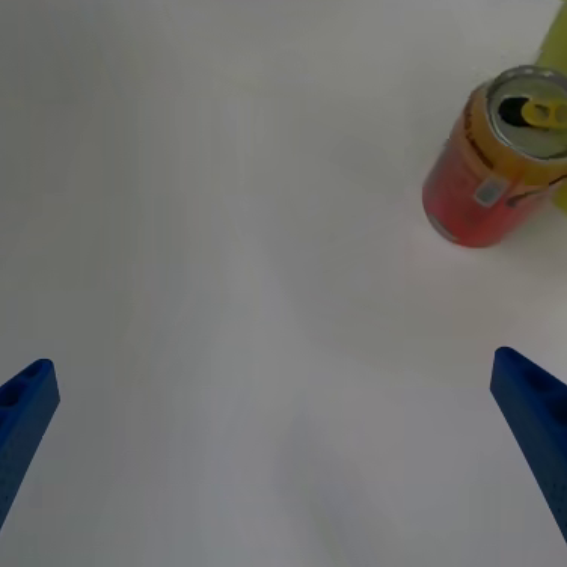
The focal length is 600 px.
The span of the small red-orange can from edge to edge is 5.8 cm.
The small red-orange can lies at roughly 28.4 cm from the camera.
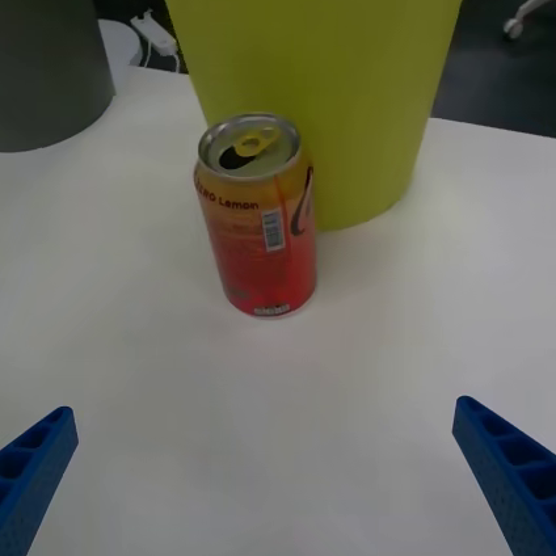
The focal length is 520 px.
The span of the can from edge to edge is 6.0 cm.
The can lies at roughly 26.2 cm from the camera.
